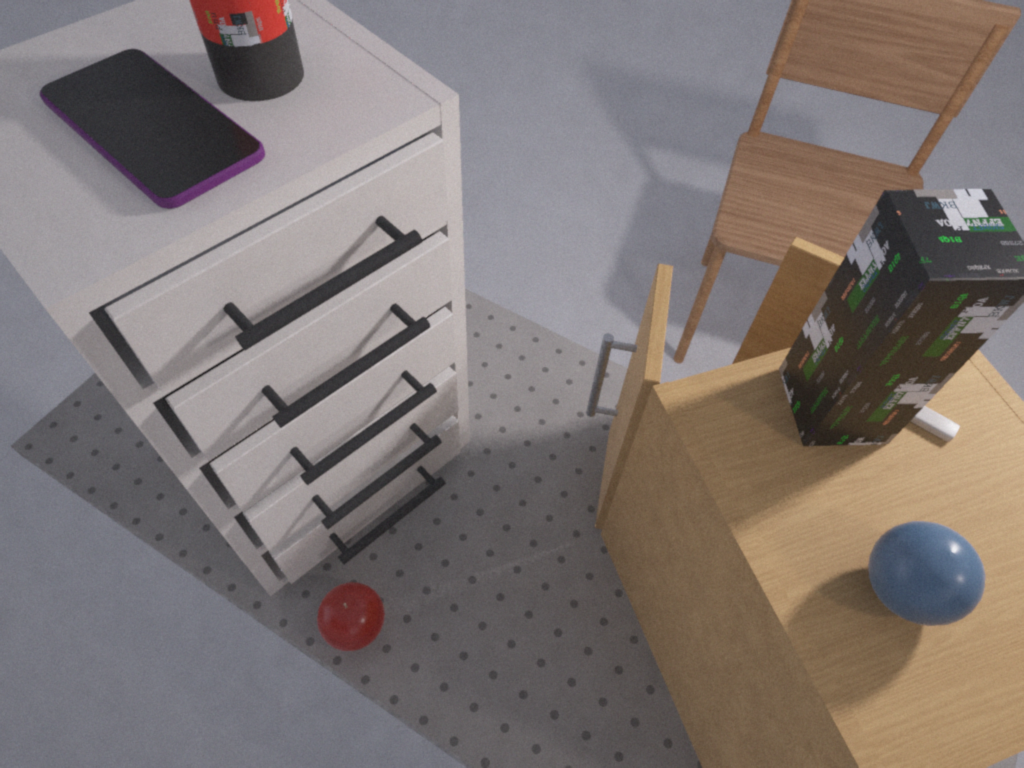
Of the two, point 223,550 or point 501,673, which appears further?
point 223,550

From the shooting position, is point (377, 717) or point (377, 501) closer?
point (377, 501)

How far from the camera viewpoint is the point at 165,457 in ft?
1.746

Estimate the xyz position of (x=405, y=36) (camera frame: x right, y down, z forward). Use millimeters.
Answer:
(-408, -1332, 2775)

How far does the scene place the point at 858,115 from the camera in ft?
8.504

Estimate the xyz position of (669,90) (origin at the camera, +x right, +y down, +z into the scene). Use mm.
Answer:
(574, -1070, 2638)

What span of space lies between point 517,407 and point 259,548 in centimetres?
37.0

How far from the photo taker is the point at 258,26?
455 mm

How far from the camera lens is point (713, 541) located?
0.556m

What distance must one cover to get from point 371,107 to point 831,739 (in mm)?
514

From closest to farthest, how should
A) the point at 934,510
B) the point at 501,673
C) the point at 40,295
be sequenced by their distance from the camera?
1. the point at 40,295
2. the point at 934,510
3. the point at 501,673

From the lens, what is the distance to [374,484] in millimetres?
707

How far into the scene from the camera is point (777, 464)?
21.83 inches

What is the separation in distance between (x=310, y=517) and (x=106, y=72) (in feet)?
1.384

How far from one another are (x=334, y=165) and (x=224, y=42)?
0.334ft

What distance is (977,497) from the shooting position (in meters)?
0.545

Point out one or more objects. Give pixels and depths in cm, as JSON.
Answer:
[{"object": "ball", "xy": [926, 573], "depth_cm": 44.7}, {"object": "USB stick", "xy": [936, 424], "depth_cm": 57.0}]

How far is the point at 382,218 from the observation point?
50.9 centimetres
